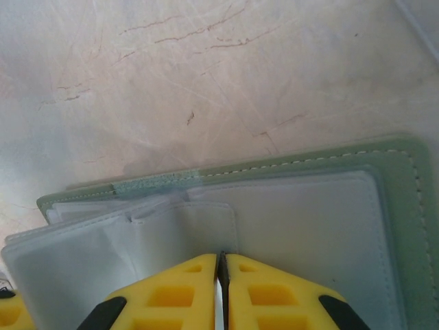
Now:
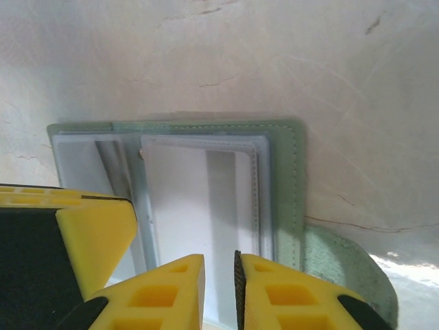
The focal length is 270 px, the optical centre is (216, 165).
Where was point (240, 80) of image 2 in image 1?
[110, 159]
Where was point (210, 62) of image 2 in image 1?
[84, 142]
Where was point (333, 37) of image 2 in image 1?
[165, 126]
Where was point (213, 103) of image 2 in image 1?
[97, 177]
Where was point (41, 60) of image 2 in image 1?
out of view
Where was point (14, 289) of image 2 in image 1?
out of view
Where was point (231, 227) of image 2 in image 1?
hidden
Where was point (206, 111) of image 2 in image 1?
[94, 184]
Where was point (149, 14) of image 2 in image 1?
[29, 98]
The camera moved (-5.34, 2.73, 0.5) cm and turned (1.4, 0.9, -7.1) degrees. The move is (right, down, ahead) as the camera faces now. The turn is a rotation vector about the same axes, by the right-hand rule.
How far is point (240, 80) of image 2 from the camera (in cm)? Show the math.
In image 1: (110, 159)
Lens distortion: small
Without the rotation = (110, 159) rotated by (-1.4, -0.9, 7.1) degrees = (106, 152)
Disparity in x = 106 - 240 = -134 px
Pixels from centre = 106 - 216 = -110 px
Depth = (focal length * move right - pixels from centre * move ahead) / disparity = (270 * (-5.34) - (-110) * 0.5) / (-134) = (-1441.8 - (-55)) / (-134) = -1386.8 / (-134) = 10.3 cm
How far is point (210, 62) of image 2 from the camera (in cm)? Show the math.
In image 1: (84, 142)
Lens distortion: small
Without the rotation = (84, 142) rotated by (-1.4, -0.9, 7.1) degrees = (83, 132)
Disparity in x = 83 - 210 = -127 px
Pixels from centre = 83 - 216 = -133 px
Depth = (focal length * move right - pixels from centre * move ahead) / disparity = (270 * (-5.34) - (-133) * 0.5) / (-127) = (-1441.8 - (-66.5)) / (-127) = -1375.3 / (-127) = 10.8 cm
